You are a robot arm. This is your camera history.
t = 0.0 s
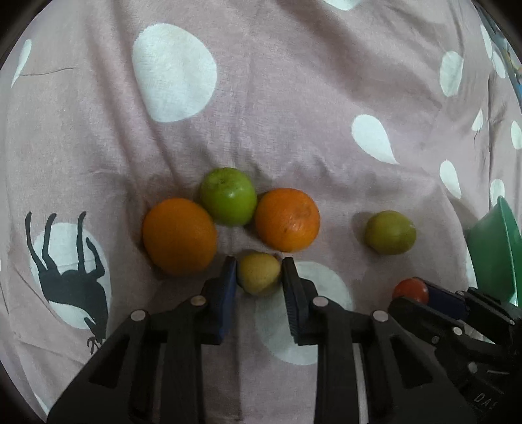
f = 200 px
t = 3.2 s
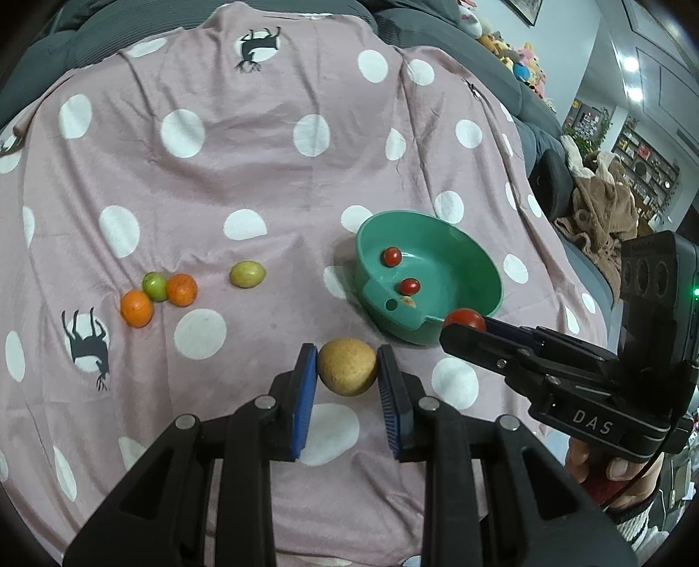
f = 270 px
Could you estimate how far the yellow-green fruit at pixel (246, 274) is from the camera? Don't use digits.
Thirty-two centimetres.
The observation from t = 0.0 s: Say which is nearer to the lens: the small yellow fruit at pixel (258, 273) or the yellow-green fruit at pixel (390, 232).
The small yellow fruit.
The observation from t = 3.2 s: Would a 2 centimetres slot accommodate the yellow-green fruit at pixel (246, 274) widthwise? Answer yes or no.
No.
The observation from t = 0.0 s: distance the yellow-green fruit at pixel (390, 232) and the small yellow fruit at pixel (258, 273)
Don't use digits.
Ten centimetres.
